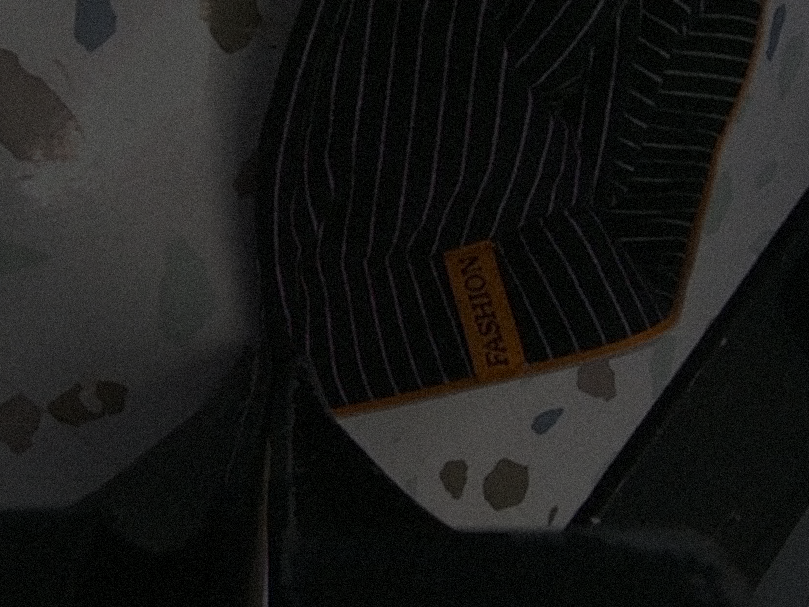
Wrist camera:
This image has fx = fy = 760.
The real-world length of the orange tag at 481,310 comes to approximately 2.7 centimetres.
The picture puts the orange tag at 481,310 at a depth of 15.3 centimetres.
